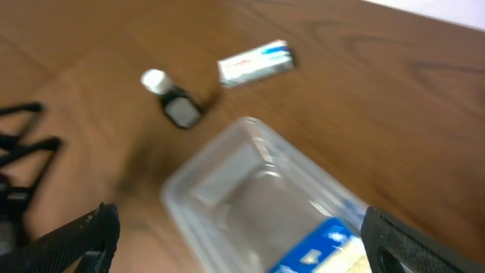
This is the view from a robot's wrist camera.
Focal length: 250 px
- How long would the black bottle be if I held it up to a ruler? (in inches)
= 4.7
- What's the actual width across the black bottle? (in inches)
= 1.5
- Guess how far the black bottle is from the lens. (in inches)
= 15.8
